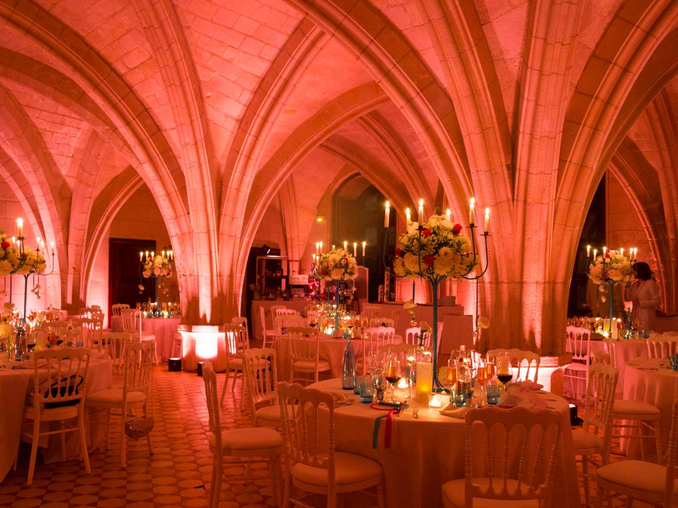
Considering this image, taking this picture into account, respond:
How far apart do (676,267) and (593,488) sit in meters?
9.17

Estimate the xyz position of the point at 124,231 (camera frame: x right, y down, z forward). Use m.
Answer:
(-5.86, -0.62, 16.44)

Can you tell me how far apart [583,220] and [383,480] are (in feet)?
14.1

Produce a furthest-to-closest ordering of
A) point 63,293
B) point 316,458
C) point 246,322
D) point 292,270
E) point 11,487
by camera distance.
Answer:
point 292,270 → point 63,293 → point 246,322 → point 11,487 → point 316,458

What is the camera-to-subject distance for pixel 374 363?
14.2ft

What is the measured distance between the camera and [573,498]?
3441 millimetres

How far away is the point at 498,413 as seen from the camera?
2.84 m

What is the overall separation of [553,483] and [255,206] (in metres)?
8.36

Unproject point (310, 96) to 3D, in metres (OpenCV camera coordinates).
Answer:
(-0.49, -2.67, 10.30)

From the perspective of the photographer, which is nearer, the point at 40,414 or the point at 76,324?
the point at 40,414

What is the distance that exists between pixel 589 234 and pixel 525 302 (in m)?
9.34

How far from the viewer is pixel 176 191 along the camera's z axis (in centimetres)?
1026

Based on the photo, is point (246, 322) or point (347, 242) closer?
point (246, 322)

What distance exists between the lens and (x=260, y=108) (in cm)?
962

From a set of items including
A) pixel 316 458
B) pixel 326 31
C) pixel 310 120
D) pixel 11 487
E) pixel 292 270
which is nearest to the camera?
pixel 316 458

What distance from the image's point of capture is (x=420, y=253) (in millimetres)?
4114

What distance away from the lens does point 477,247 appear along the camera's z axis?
6.69 metres

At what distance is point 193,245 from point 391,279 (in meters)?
8.35

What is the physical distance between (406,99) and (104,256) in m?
11.6

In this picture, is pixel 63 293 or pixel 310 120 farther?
pixel 63 293

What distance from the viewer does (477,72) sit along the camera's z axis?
6.47 metres

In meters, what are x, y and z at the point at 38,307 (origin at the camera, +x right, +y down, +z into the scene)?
(-7.36, 1.32, 14.71)

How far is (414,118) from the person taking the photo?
24.0 ft
